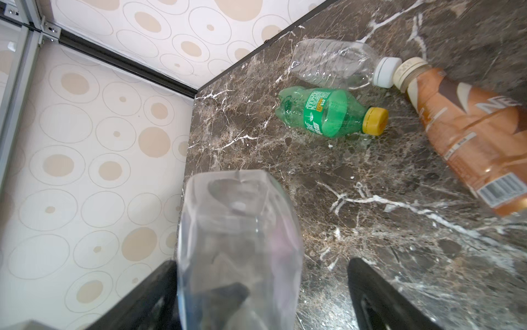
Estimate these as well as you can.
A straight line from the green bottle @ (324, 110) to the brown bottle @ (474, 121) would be 13.2 cm long.
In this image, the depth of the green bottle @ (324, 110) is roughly 23.8 cm.
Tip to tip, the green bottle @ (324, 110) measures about 15.4 cm.
